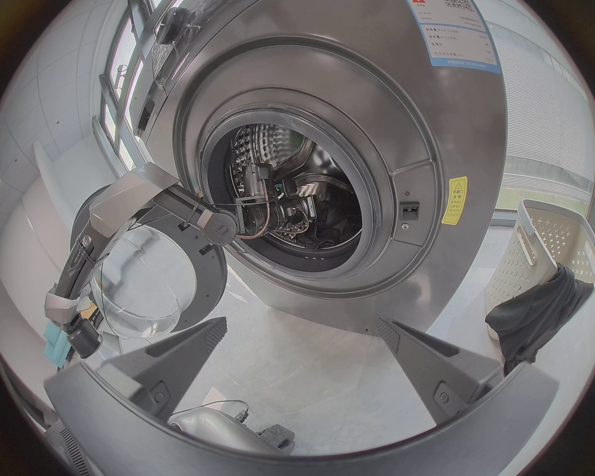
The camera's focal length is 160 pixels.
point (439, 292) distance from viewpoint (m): 0.203
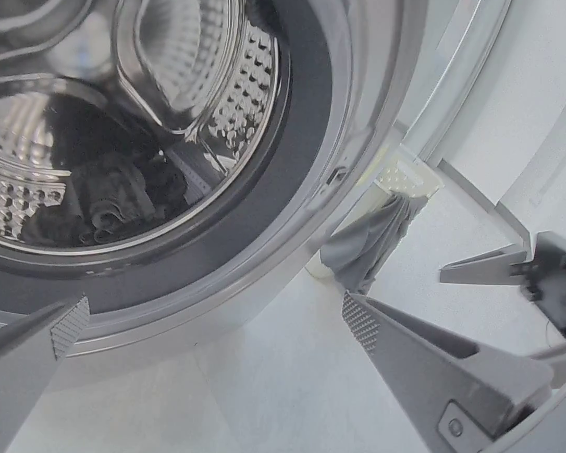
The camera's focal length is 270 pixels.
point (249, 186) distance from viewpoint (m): 0.276
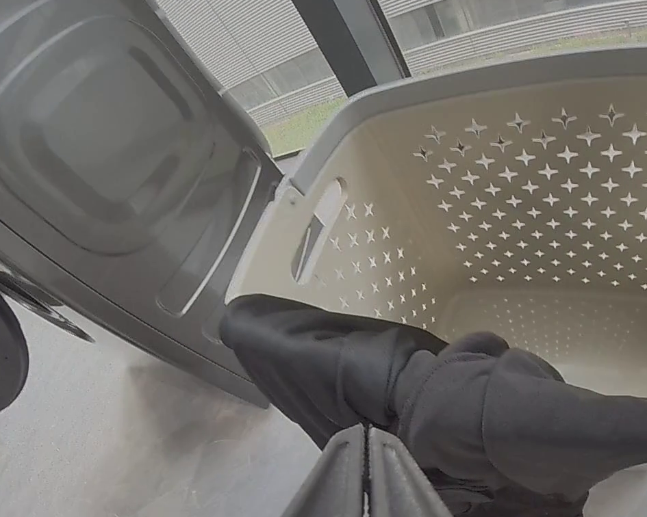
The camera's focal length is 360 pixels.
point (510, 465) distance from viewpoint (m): 0.157
